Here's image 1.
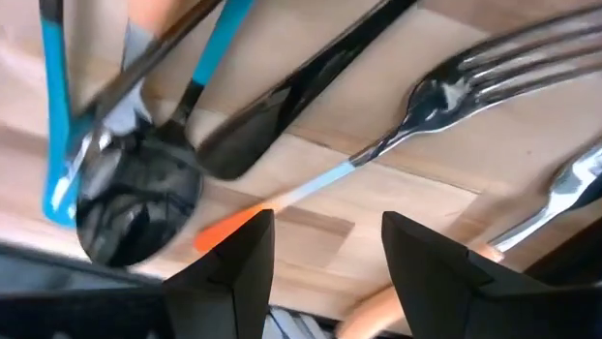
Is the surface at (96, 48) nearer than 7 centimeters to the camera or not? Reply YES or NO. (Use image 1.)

NO.

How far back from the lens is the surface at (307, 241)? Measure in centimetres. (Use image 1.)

14.8

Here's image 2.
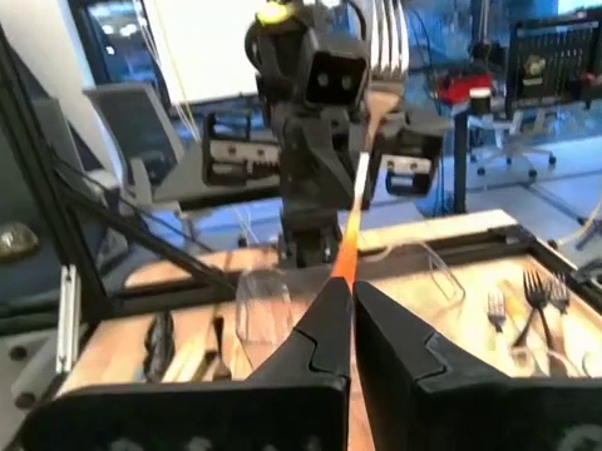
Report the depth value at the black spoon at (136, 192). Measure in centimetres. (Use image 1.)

12.1

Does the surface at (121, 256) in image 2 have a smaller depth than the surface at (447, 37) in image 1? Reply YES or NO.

NO.

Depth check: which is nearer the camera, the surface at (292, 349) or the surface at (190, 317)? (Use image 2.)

surface at (292, 349)

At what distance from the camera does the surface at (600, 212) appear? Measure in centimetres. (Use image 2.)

231.9

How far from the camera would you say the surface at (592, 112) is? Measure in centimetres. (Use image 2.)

341.7

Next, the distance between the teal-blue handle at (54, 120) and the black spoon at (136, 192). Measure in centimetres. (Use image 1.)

3.9

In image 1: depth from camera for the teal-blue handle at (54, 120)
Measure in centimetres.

11.5

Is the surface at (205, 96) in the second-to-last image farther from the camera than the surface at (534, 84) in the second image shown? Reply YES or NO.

NO.

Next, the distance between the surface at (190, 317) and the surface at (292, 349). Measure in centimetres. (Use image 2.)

61.8

